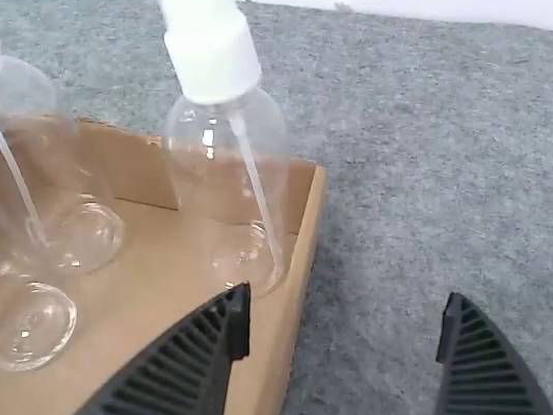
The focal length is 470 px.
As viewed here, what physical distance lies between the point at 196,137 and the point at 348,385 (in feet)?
0.386

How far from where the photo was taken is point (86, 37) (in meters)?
0.327

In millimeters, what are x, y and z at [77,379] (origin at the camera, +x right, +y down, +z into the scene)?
(-80, 69, 194)

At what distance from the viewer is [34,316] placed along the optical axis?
209 mm

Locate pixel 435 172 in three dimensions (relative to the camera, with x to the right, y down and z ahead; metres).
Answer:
(0.087, -0.019, 0.254)

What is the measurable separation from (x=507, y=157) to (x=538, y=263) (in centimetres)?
6.7

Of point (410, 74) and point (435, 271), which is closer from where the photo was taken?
point (435, 271)

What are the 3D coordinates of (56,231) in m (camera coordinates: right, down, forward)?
(-0.103, 0.011, 0.227)

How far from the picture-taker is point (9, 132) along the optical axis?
0.165 meters

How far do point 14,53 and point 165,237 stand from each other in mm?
188

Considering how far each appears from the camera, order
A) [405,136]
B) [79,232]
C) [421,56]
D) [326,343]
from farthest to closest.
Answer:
[421,56] > [405,136] > [79,232] > [326,343]

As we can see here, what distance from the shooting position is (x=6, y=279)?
0.719 ft

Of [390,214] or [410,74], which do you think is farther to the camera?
[410,74]

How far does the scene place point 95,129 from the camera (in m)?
0.205

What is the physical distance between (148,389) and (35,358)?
137mm

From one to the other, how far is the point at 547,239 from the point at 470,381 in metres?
0.171

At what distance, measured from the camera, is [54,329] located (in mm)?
205

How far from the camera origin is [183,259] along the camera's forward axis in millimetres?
224

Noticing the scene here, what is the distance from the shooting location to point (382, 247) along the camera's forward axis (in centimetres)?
22.8

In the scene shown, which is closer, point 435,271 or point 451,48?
point 435,271

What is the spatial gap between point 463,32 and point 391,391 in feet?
0.838

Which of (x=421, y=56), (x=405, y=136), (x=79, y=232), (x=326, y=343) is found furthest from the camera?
(x=421, y=56)

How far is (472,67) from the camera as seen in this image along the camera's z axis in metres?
0.305
